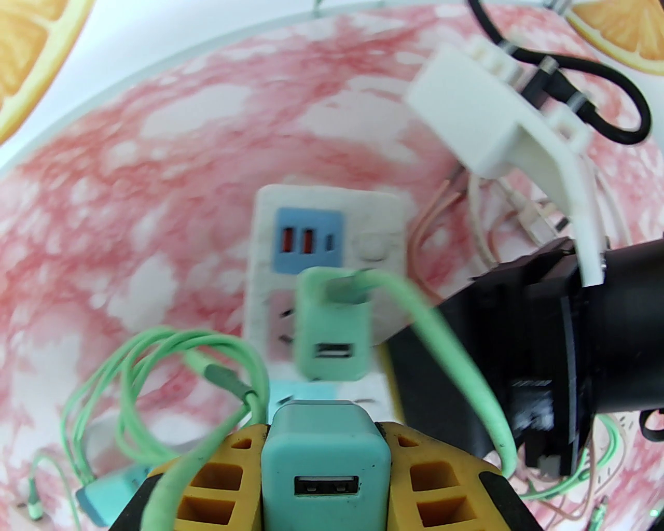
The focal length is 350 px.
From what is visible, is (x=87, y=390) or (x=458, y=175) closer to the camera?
(x=87, y=390)

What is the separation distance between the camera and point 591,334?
7.3 centimetres

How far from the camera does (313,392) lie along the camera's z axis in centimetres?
15.5

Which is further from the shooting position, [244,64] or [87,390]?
[244,64]

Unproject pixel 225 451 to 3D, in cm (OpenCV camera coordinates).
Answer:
(-2.3, 4.4, 7.2)

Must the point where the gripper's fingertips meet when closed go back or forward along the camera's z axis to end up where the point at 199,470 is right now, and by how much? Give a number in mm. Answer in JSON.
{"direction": "back", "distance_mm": 24}

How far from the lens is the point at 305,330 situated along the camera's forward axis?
12.2 cm

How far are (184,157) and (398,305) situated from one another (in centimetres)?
16.3

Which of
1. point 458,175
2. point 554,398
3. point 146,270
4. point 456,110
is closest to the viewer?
point 554,398

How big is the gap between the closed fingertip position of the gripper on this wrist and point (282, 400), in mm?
65

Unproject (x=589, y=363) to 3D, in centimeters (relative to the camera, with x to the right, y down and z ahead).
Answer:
(7.5, 2.7, 7.2)

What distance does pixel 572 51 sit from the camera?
287 mm

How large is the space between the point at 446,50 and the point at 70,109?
30.8 cm

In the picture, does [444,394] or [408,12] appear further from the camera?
[408,12]

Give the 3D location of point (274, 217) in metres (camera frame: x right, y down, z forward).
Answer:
(-0.023, -0.025, 0.173)

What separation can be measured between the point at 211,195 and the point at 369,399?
14.8 centimetres

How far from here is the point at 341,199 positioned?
0.178m

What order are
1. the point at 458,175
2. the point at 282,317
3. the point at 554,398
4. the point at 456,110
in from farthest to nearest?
the point at 458,175
the point at 282,317
the point at 456,110
the point at 554,398

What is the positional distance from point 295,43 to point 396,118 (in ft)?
0.355

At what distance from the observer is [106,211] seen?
199mm

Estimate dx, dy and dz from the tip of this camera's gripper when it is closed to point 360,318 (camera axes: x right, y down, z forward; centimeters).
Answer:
(1.9, -2.8, 3.1)

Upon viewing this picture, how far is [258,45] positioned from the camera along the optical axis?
0.783ft

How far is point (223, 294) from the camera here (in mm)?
193

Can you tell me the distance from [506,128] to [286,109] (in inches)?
6.69

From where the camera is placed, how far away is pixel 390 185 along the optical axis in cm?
21.5

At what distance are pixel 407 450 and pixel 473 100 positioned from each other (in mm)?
104

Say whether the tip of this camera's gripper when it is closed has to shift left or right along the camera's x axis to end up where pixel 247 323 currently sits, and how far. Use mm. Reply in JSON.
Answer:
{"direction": "left", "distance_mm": 30}
